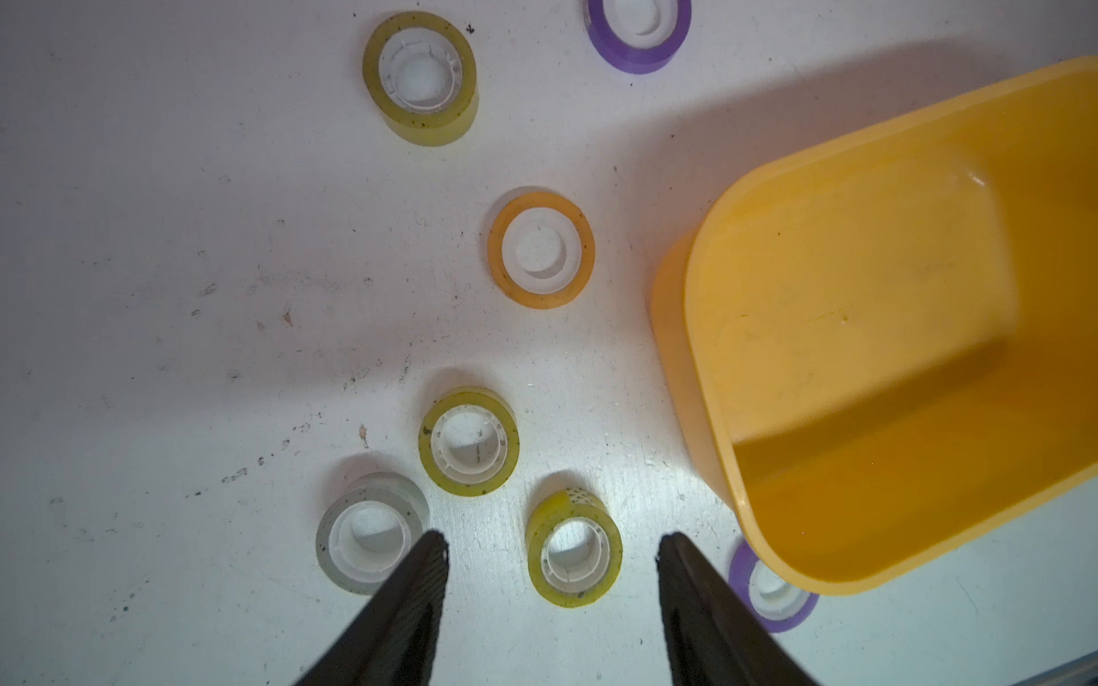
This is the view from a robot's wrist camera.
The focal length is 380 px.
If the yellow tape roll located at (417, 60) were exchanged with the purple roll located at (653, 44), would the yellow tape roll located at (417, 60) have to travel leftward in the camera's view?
no
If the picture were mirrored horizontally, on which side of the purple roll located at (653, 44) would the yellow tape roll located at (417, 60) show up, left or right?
right
